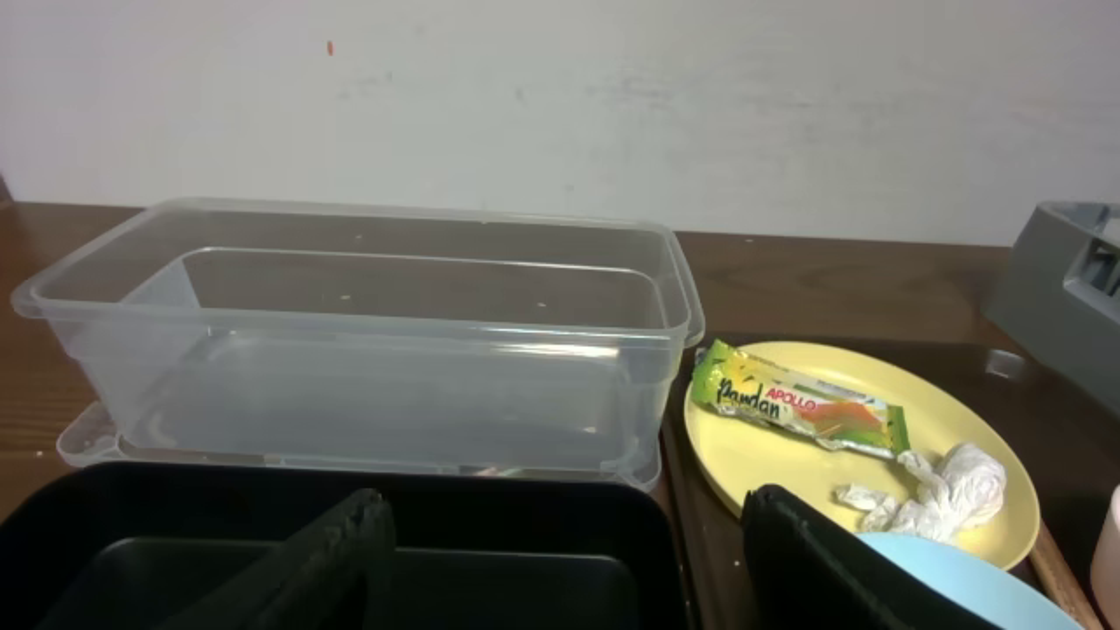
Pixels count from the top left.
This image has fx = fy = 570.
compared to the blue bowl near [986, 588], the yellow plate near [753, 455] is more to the left in this shot.
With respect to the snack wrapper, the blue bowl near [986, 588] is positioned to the right in the frame.
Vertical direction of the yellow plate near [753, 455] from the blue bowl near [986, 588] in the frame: up
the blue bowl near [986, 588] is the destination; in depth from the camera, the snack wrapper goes closer
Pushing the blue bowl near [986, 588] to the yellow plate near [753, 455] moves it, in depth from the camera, farther
